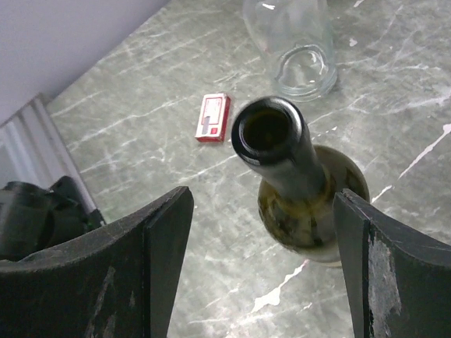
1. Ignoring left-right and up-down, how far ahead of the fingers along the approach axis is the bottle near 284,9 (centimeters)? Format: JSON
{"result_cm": 25.6}
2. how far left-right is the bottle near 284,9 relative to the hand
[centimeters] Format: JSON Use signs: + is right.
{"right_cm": 1.4}
